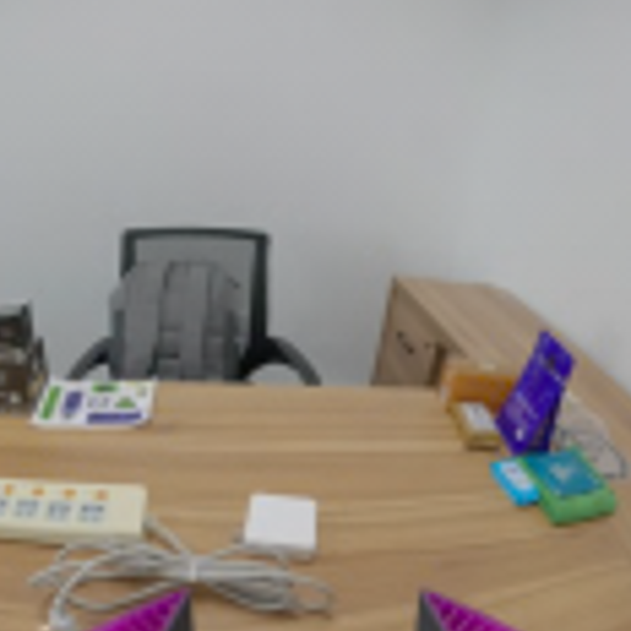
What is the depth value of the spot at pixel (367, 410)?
77.8 centimetres
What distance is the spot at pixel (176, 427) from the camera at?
66.7 centimetres
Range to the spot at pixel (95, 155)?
155.8 centimetres
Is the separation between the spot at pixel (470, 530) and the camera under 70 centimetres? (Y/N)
Y
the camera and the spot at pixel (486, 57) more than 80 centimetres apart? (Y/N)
Y
